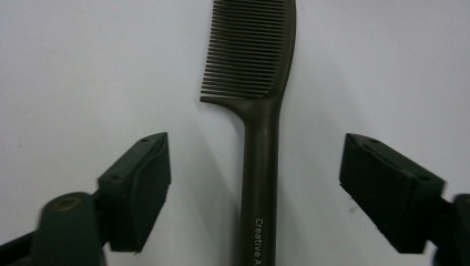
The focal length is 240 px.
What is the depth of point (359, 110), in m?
0.15
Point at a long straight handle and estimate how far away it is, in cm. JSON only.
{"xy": [256, 251], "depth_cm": 11.7}
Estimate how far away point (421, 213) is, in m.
0.07
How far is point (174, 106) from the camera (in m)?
0.14
